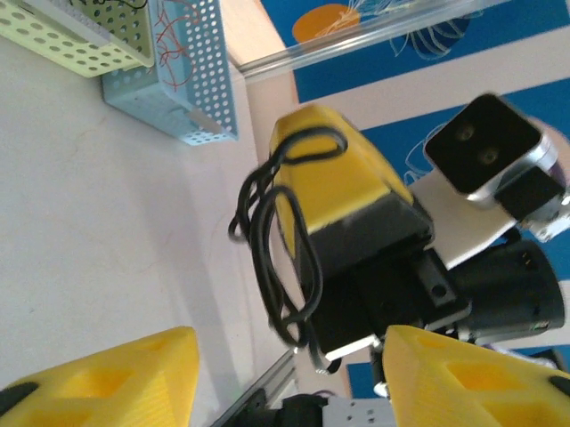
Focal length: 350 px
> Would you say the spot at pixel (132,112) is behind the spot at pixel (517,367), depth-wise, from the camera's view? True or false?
true
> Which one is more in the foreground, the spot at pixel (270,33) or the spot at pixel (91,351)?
spot at pixel (91,351)
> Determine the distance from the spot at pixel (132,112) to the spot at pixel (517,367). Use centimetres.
45.8
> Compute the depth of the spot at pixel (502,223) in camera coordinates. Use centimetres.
16.6
